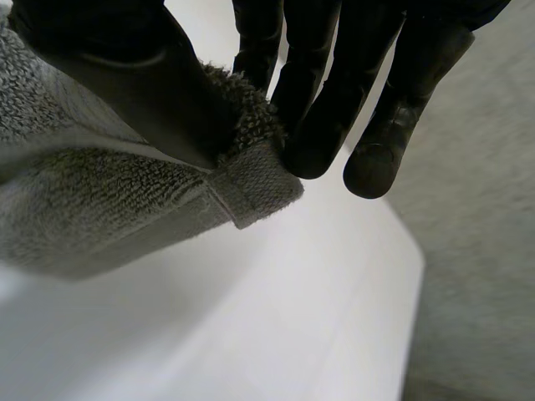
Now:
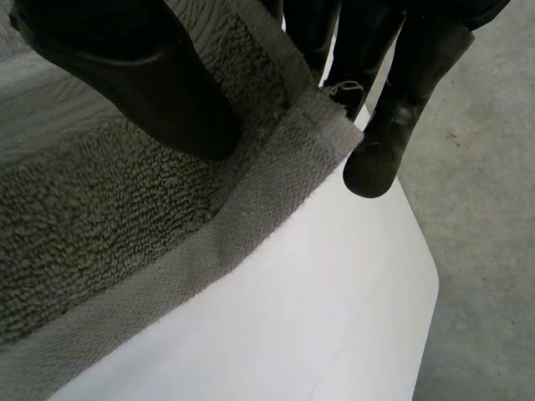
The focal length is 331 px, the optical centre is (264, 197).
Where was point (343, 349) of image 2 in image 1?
[341, 324]
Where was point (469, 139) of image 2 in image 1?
[418, 141]
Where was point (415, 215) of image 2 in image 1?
[391, 209]
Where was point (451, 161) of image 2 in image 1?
[409, 160]
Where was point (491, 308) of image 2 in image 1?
[470, 272]
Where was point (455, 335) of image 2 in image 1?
[448, 301]
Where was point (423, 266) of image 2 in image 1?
[405, 250]
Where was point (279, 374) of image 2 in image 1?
[297, 345]
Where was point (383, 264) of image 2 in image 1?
[366, 256]
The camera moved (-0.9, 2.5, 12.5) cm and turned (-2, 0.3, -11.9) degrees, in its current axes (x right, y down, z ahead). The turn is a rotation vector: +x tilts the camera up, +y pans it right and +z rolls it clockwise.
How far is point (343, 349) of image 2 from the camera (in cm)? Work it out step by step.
Same point in image 1: (341, 324)
Lens distortion: small
With the camera's turn undone = (341, 324) rotated by (2, -0.3, 11.9) degrees = (312, 324)
Shift in x = 312 − 343 = -31 px
Pixels from centre = 312 − 264 = 48 px
Depth = (focal length × move right − pixels from centre × move ahead) ÷ shift = (331 × (-0.9) − 48 × 12.5) ÷ (-31) = (-297.9 − 600) ÷ (-31) = -897.9 ÷ (-31) = 29.0 cm
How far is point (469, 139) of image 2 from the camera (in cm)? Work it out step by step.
Same point in image 1: (418, 141)
Lens distortion: small
With the camera's turn undone = (418, 141) rotated by (2, -0.3, 11.9) degrees = (426, 162)
Shift in x = 426 − 469 = -43 px
Pixels from centre = 426 − 264 = 162 px
Depth = (focal length × move right − pixels from centre × move ahead) ÷ shift = (331 × (-0.9) − 162 × 12.5) ÷ (-43) = (-297.9 − 2025) ÷ (-43) = -2322.9 ÷ (-43) = 54.0 cm
